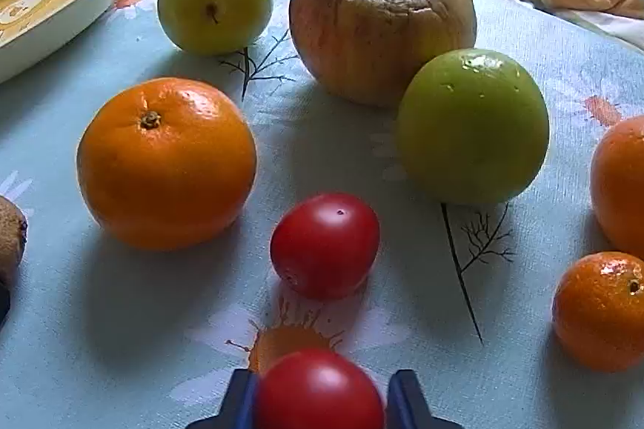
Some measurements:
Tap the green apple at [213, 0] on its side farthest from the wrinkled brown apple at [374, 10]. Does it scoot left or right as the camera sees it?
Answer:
Right.
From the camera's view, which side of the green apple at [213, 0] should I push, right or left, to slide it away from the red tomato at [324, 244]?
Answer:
Right.
